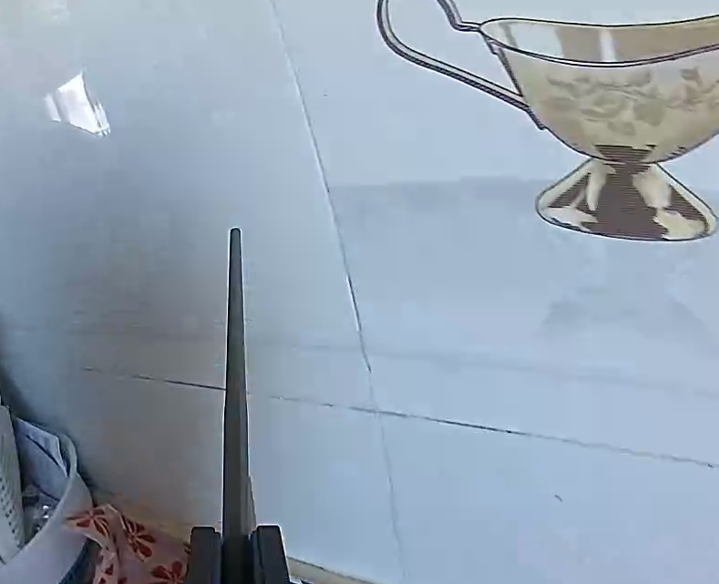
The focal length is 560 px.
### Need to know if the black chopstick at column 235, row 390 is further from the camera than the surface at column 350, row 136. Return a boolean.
False

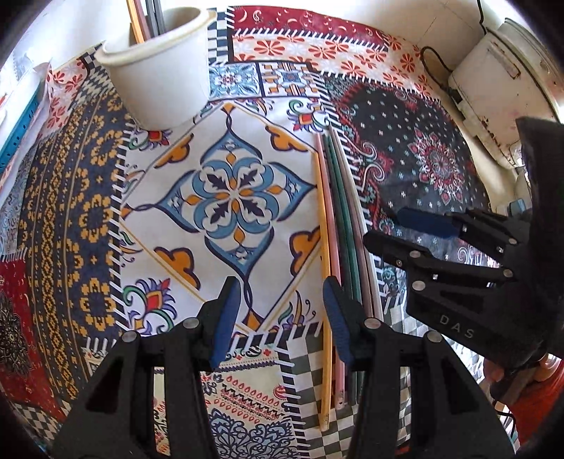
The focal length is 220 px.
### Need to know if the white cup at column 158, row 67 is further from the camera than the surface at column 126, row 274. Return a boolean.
False

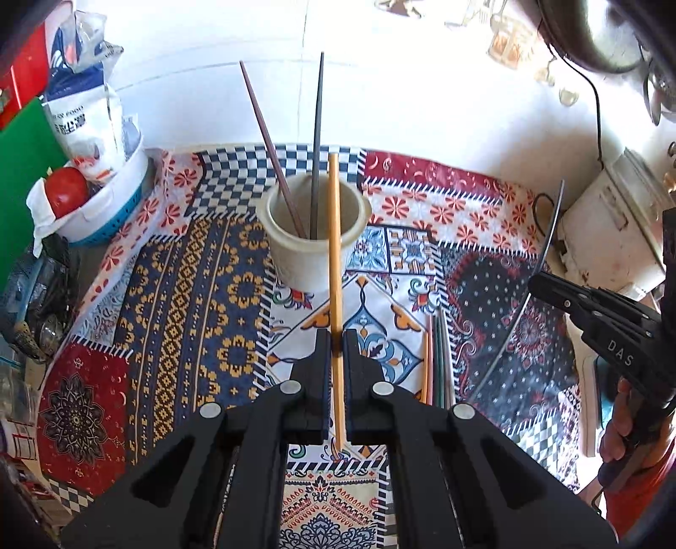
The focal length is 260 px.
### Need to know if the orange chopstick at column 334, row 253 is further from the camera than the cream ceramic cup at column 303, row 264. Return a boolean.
False

